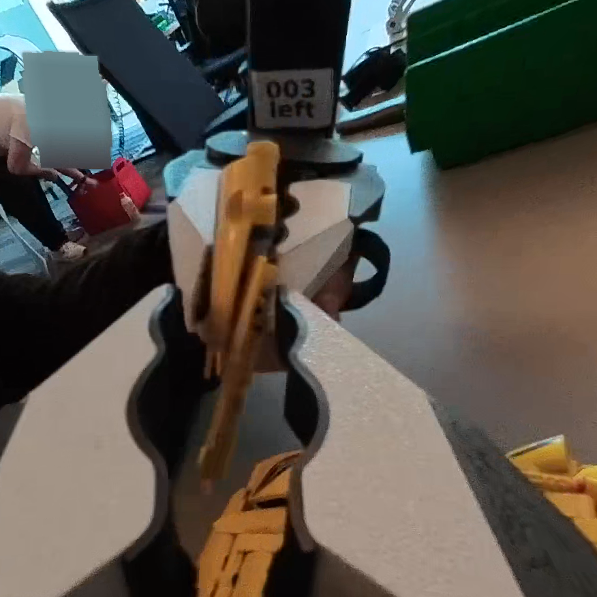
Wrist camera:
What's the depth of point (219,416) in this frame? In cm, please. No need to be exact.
From where the picture was taken, point (219,416) is about 14 cm away.

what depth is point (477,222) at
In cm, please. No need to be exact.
From the viewpoint of this photo, point (477,222) is 45 cm away.

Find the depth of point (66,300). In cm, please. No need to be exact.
The distance from the camera to point (66,300) is 38 cm.

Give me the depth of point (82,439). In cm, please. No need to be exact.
The camera sees point (82,439) at a depth of 8 cm.

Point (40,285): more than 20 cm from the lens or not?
Yes

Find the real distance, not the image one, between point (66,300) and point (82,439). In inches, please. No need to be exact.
Straight-line distance, point (66,300) to point (82,439): 13 in.

